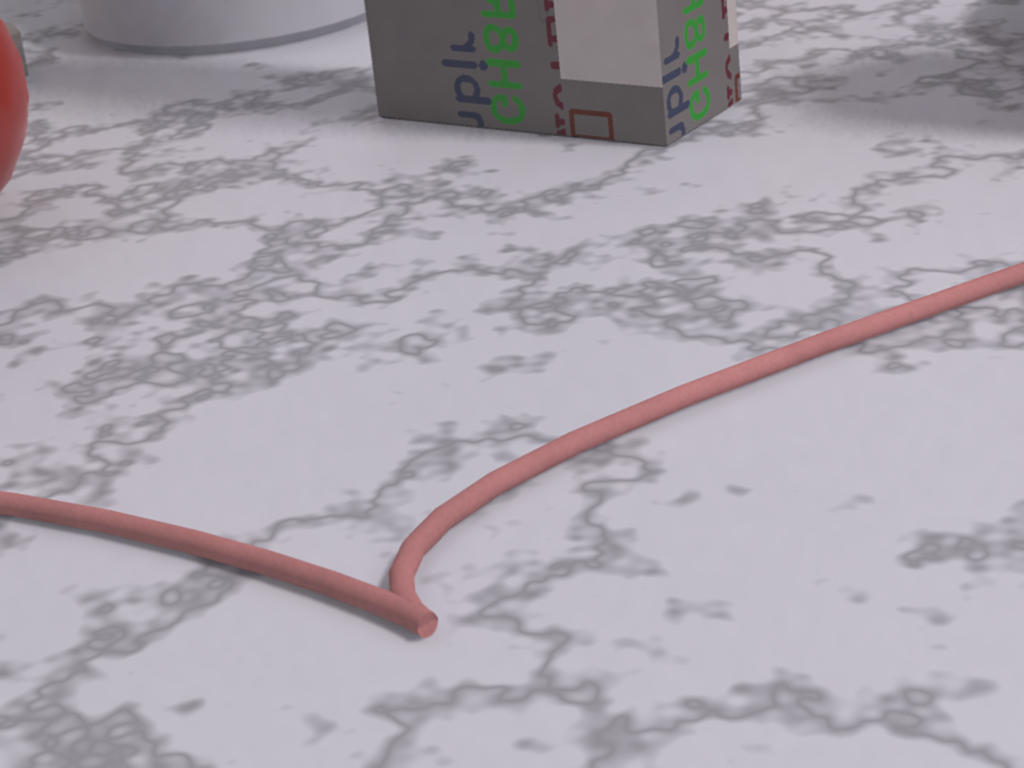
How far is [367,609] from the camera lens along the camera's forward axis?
358 millimetres

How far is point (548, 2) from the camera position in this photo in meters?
0.562

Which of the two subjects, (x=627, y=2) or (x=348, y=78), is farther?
(x=348, y=78)

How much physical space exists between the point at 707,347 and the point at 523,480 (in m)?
0.065

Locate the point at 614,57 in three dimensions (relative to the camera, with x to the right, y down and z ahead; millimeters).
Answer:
(25, -81, 558)

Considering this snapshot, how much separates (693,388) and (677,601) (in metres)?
0.073

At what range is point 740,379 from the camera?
423 millimetres

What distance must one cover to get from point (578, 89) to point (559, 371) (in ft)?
0.480

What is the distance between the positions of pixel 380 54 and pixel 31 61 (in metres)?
0.154

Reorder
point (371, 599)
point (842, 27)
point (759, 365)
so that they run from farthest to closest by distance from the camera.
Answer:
point (842, 27) > point (759, 365) > point (371, 599)

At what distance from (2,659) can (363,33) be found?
36.8 centimetres

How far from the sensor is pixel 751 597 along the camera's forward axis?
352 millimetres

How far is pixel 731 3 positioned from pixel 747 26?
0.263 feet

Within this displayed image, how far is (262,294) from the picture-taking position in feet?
1.624

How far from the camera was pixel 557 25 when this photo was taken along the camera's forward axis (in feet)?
1.849

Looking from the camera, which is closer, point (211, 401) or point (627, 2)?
point (211, 401)

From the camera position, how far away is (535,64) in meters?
0.572

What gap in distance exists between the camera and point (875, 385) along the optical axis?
1.377ft

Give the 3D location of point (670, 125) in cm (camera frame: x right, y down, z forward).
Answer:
(3.9, -6.4, 56.0)

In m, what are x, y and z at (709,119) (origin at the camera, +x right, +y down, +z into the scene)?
(0.050, -0.068, 0.577)

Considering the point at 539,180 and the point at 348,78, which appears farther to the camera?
the point at 348,78

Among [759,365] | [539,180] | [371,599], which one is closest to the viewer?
[371,599]

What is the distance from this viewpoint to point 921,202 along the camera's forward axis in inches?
19.96
